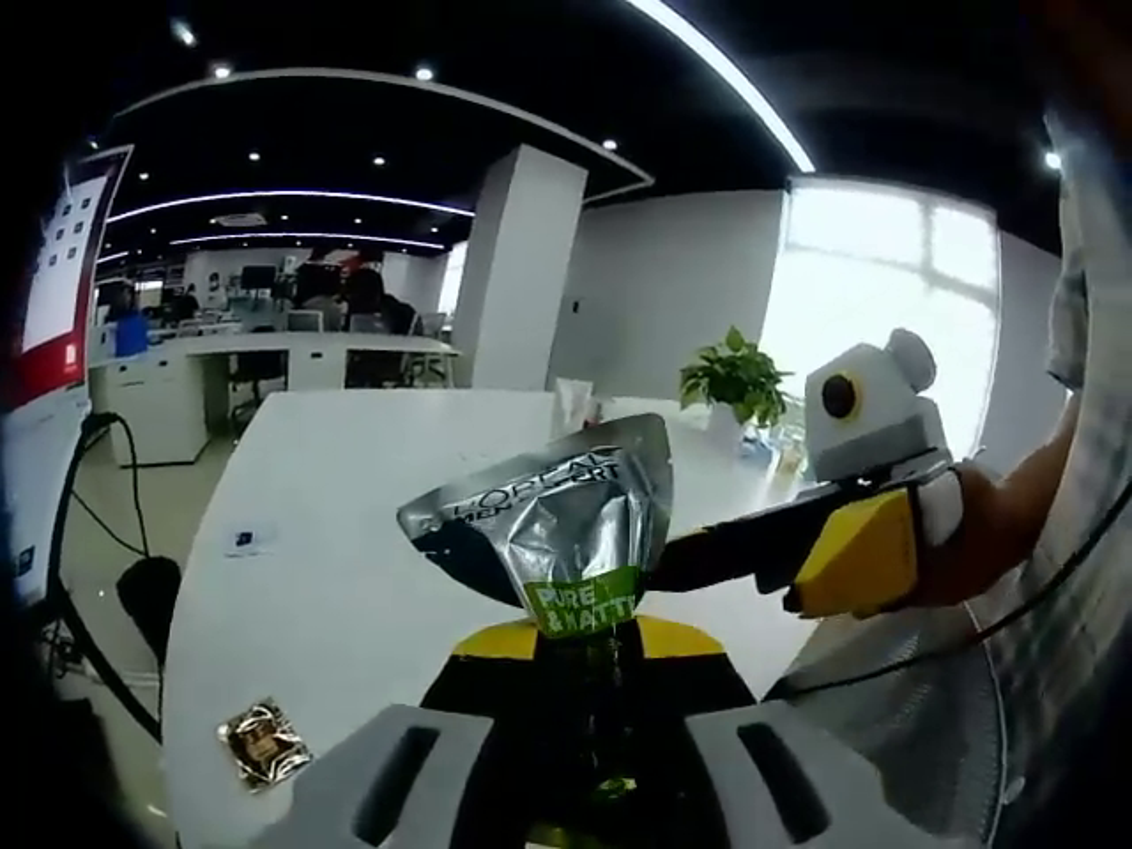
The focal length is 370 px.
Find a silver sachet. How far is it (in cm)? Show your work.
Pixel: (563, 513)
Opposite edges: (462, 583), (672, 497)
Size in the image = √((672 - 462)² + (583 - 497)²) = 227 px
True size ≈ 7.0 cm
Distance from the camera = focal length × true size / size in the image = 370 × 7.0 / 227 = 11.4 cm
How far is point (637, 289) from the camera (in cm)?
316.9
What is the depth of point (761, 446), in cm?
98.0
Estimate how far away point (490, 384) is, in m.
2.934
